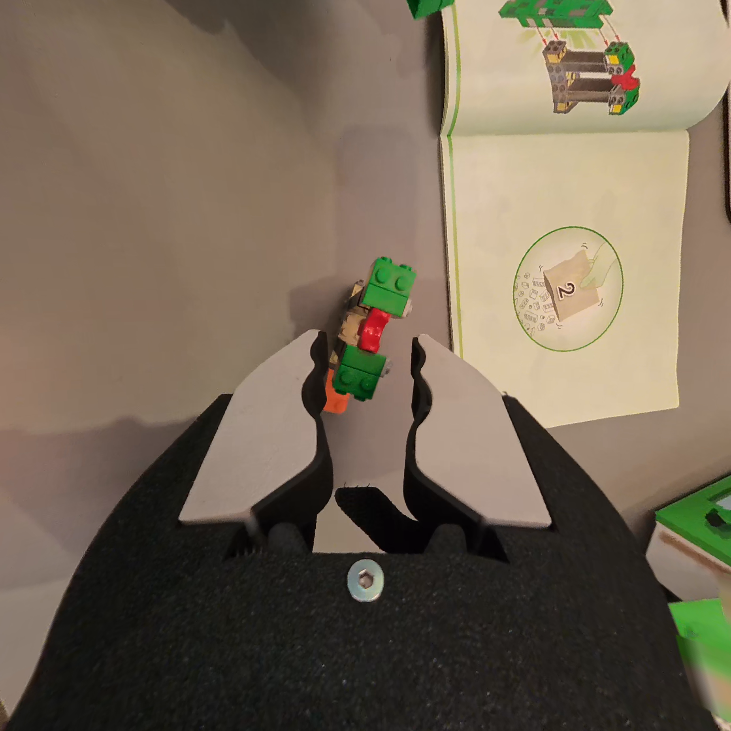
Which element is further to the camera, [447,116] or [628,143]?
[628,143]

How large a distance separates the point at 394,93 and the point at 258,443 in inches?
8.50

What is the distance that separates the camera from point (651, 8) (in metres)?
0.18

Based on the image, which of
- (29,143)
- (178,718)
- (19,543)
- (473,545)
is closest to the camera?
(178,718)

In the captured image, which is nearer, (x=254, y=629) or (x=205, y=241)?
(x=254, y=629)

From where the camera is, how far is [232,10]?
0.557ft

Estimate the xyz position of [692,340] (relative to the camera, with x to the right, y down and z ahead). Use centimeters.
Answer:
(25.0, -1.9, 24.0)

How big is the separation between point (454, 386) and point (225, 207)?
0.560ft

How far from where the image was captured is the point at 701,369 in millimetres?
245

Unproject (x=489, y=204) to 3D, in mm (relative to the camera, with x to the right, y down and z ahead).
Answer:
(80, -104, 202)

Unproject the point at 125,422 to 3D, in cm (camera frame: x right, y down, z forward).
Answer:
(-14.5, 3.4, 19.5)

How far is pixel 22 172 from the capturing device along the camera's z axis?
0.553 feet

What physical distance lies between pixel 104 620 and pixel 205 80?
237 mm

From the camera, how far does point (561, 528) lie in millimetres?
61

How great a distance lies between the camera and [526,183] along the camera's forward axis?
0.668 feet

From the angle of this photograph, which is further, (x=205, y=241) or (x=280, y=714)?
(x=205, y=241)

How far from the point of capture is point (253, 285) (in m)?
0.19

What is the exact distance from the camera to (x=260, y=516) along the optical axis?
63 mm

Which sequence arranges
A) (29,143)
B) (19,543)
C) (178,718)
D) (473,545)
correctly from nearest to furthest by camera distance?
(178,718), (473,545), (29,143), (19,543)

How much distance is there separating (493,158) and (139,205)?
0.698 ft

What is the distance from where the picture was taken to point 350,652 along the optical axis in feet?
0.14

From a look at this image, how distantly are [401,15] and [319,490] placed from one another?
25.7 cm

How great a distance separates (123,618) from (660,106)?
1.084 feet
